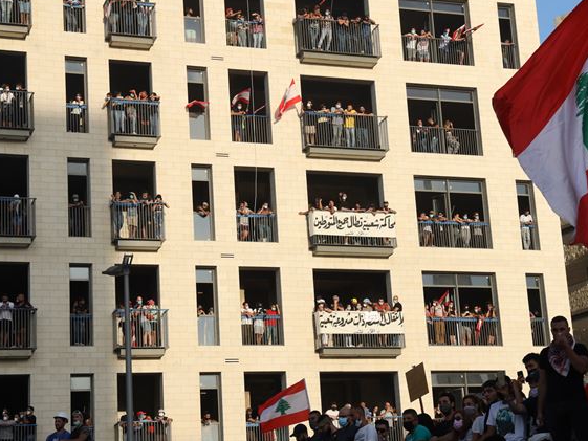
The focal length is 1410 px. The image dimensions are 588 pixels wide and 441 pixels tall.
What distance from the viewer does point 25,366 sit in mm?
42113

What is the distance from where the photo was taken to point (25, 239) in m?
42.9

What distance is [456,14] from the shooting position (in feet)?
170

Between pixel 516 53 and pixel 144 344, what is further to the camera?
pixel 516 53

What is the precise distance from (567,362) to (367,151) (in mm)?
30909

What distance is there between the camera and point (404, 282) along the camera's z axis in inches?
1861

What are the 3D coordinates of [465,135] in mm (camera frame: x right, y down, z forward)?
(6114, -3021, 49975)

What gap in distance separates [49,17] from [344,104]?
11016 millimetres

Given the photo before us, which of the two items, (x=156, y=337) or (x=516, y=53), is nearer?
(x=156, y=337)

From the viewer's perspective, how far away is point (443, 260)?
157ft

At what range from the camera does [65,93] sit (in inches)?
1778

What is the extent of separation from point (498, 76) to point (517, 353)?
33.7 ft

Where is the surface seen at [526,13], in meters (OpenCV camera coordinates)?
(8.69, -7.75, 52.39)

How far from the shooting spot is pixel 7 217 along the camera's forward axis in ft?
142

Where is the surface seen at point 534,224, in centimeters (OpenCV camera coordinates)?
(850, 15, 4970)

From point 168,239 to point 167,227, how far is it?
37cm

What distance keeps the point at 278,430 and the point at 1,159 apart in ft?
39.7

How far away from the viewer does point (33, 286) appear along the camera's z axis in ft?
141

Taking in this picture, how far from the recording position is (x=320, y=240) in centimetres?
4631

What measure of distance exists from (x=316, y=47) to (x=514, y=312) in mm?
11379
